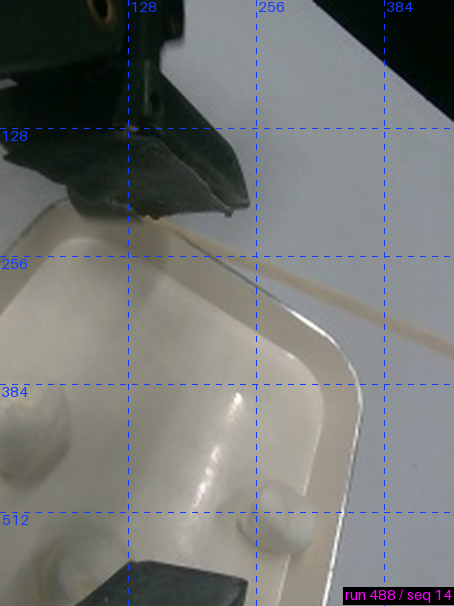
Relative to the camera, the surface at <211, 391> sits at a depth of 204 millimetres.
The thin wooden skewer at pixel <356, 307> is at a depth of 277 millimetres.
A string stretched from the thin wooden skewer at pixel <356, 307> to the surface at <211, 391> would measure 111 millimetres.
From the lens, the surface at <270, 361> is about 227 millimetres away.
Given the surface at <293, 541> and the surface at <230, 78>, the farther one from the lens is the surface at <230, 78>.
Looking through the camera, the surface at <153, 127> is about 68 millimetres away.
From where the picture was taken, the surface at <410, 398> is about 263 millimetres away.
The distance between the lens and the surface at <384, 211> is 338 millimetres.
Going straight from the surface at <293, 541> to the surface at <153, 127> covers 162 millimetres.
